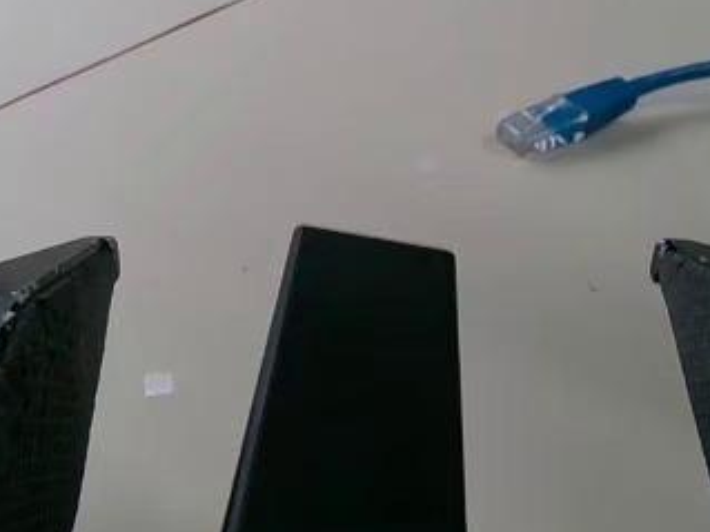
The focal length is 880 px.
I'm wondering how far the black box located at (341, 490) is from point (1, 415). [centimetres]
About 2.9 centimetres.
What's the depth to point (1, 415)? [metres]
About 0.067 metres.
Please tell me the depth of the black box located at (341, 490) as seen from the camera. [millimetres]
About 77 millimetres.
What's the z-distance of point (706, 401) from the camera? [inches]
About 3.7 inches.
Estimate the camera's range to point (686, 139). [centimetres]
About 22.7 centimetres.
